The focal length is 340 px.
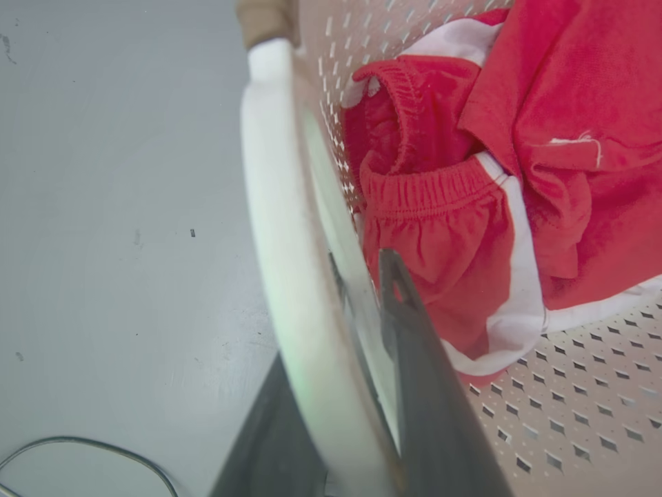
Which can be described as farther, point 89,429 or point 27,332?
point 27,332

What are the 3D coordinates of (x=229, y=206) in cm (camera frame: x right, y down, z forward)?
(-13.5, -5.7, 47.7)

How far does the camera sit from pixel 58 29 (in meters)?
0.464

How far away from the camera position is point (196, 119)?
468 mm

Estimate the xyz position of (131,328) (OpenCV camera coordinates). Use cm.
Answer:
(-27.7, 11.2, 50.6)

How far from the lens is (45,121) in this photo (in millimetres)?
483

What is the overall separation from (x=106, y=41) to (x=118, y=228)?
0.250 metres

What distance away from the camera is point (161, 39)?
0.457 metres

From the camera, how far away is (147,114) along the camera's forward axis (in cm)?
47.1

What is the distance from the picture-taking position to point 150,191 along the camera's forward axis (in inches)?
19.06

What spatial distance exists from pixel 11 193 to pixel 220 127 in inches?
12.18

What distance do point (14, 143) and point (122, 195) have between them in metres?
0.167

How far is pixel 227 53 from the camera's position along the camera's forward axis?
0.454 metres

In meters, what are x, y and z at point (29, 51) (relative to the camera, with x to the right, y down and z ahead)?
(-0.406, -0.265, 0.471)

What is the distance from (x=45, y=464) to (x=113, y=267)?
236mm

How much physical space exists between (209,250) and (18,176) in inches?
11.13

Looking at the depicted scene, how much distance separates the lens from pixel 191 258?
491 mm

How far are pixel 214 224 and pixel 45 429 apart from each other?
28.8cm

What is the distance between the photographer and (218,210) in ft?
1.571
